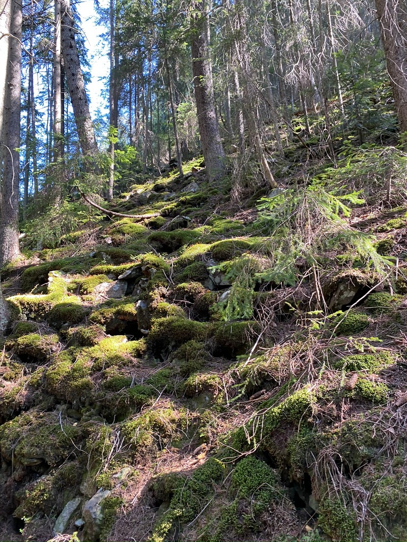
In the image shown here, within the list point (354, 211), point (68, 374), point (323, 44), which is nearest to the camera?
point (68, 374)

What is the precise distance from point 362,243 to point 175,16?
7680mm

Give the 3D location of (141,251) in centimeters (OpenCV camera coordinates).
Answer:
(-125, -40, 677)

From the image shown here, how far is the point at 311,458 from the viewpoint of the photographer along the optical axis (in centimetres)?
247

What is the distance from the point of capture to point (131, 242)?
752cm

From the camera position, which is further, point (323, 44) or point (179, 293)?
point (323, 44)

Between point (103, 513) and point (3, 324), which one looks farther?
point (3, 324)

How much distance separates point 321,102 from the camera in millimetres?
7969

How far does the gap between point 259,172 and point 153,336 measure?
457 cm

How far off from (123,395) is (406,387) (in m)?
2.83

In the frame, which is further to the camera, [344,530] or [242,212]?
[242,212]

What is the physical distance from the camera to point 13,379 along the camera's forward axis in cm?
465

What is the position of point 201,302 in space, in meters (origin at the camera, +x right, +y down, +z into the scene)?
(-0.03, 0.45, 4.83)

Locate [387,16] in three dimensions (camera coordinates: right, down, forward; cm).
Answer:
(304, -422, 556)

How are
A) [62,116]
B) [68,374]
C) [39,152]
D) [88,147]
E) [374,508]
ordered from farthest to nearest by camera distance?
1. [62,116]
2. [88,147]
3. [39,152]
4. [68,374]
5. [374,508]

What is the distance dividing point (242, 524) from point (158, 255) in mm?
4571

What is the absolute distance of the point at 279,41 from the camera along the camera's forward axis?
934 cm

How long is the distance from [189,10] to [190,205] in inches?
171

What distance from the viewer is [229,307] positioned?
3566 millimetres

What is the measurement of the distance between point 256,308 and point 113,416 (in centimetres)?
205

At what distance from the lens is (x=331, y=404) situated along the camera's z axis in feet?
8.64

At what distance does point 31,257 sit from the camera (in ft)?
26.1

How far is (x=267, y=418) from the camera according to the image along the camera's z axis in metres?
2.86
